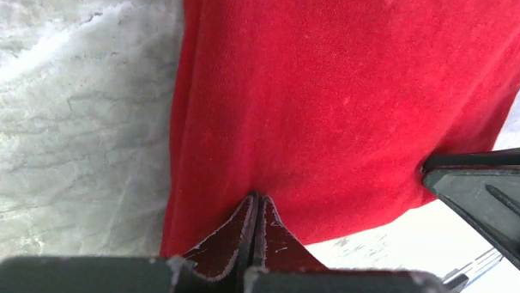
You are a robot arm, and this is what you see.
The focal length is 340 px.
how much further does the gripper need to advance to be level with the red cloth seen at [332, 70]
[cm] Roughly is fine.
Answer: Something like 4 centimeters.
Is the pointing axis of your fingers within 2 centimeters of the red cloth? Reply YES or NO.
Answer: NO.
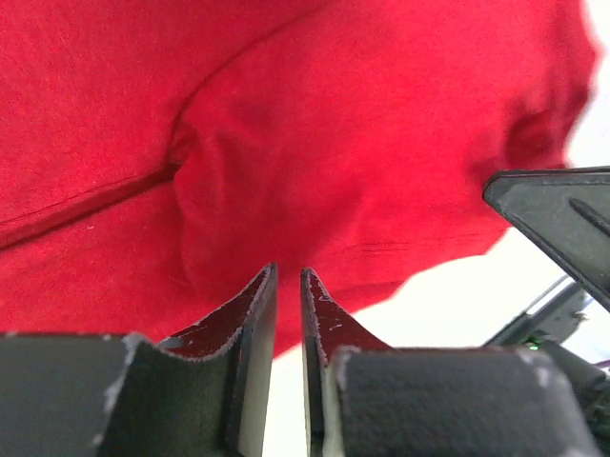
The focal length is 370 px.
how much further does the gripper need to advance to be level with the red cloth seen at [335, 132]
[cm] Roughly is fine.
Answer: Something like 6 centimeters.
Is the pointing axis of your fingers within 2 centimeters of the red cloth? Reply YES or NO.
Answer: NO.
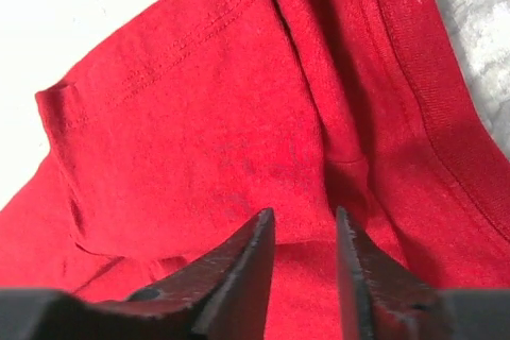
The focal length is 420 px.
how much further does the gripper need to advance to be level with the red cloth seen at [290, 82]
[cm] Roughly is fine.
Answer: Something like 6 centimeters.
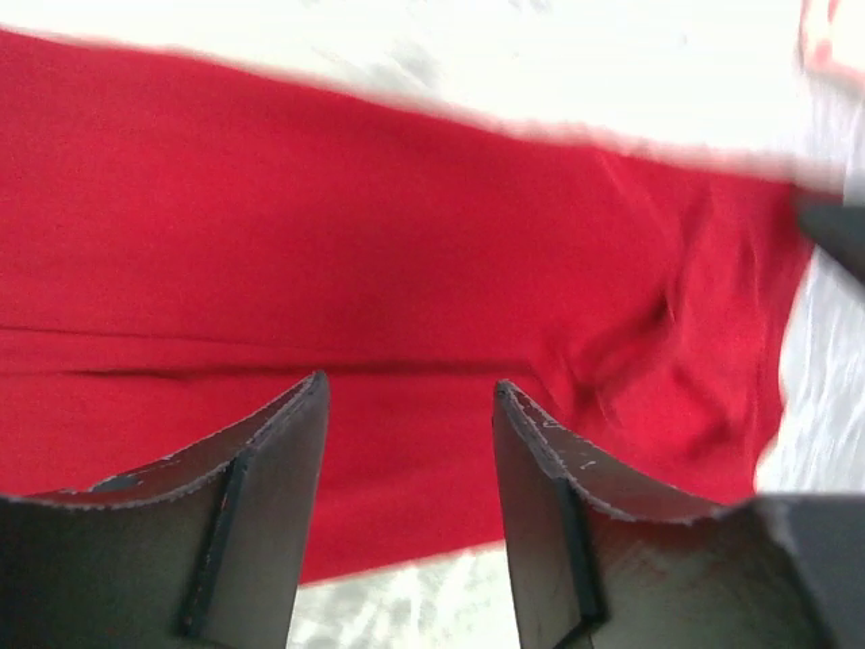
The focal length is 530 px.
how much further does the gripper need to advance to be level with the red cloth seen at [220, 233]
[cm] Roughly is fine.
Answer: Something like 9 centimeters.
